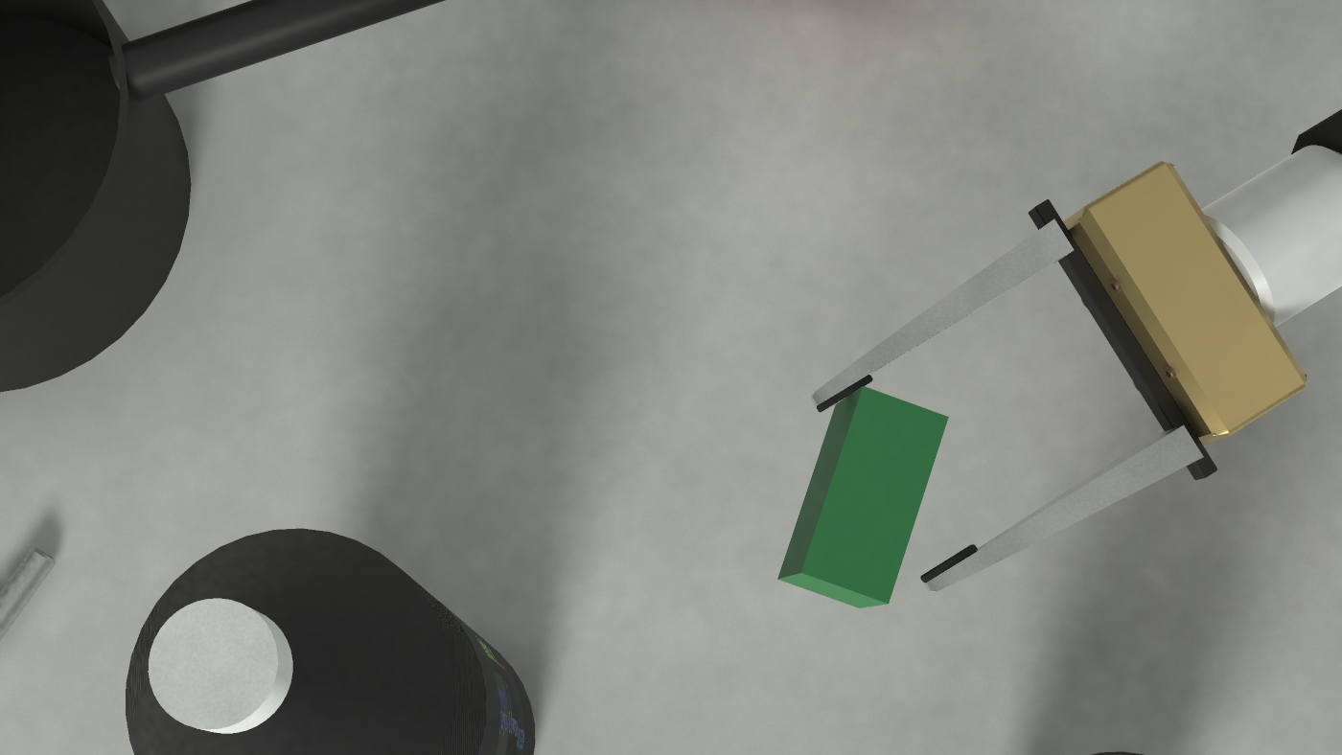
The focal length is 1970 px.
- Does the camera see the block at (x=863, y=498) from a shorter distance than point (x=101, y=158)?
A) Yes
B) No
- A)
- how far is it the block at (x=863, y=498) to the bottle at (x=315, y=660)
A) 4.7 cm
B) 44.1 cm
C) 9.9 cm
D) 20.9 cm
- D)
- which of point (x=1139, y=219) and the bottle at (x=315, y=660) does the camera see from farther away
A) the bottle at (x=315, y=660)
B) point (x=1139, y=219)
- B)
- How far does point (x=293, y=168) lie from the point of view of this shot?
A) 41.7 cm
B) 81.1 cm
- B)
